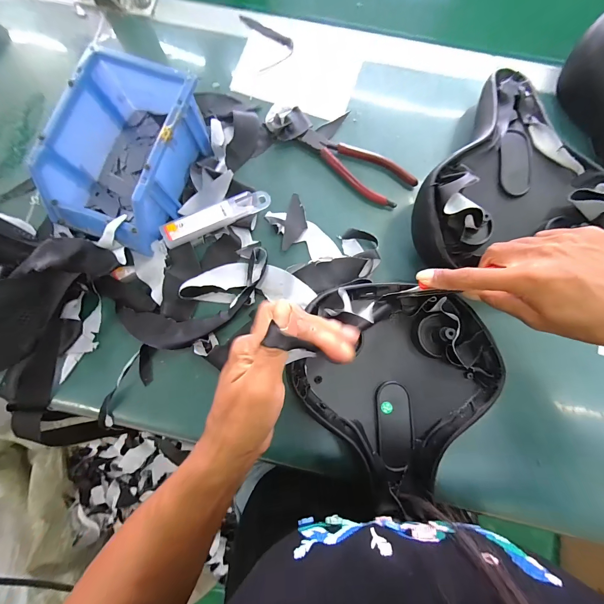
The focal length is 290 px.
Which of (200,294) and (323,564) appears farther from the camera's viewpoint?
(200,294)

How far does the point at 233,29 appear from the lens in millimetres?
391

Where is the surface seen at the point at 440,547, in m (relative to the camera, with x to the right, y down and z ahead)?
(0.075, 0.133, 0.160)

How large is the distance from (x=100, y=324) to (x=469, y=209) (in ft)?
1.313

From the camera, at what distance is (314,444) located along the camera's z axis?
40.2 cm

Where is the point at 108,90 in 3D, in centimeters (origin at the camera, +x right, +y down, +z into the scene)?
(-21.6, -23.5, 32.7)

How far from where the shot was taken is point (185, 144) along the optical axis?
32.3 centimetres

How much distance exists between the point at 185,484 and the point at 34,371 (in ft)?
0.765

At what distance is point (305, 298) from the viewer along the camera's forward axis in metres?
0.322

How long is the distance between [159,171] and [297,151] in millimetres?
158

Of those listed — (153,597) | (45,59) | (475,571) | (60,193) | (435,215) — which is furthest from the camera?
(45,59)

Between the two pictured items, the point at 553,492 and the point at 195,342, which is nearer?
the point at 195,342

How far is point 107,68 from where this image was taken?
315 millimetres

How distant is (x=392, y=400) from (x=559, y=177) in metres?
0.281

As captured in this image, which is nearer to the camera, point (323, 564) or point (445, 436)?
point (323, 564)

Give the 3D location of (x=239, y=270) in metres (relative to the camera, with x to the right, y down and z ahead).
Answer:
(-0.073, -0.036, 0.341)

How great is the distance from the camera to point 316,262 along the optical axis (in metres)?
0.335

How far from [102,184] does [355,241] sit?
1.023ft

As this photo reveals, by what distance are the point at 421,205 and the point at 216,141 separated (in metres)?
0.246

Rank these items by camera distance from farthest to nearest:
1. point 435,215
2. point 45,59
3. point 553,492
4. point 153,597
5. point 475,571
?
1. point 45,59
2. point 553,492
3. point 435,215
4. point 153,597
5. point 475,571

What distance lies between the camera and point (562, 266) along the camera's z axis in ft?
0.637

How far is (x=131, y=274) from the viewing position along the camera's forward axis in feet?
1.079

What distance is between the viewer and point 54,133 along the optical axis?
0.290m
